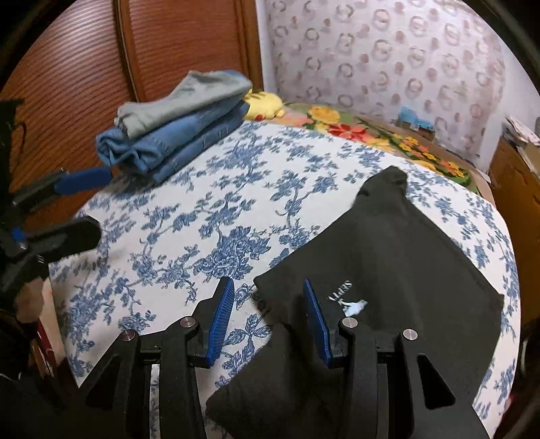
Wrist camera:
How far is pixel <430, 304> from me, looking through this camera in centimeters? 11.2 centimetres.
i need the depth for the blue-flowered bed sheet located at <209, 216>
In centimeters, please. 20.3 centimetres.
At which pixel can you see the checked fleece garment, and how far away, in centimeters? Not in view.
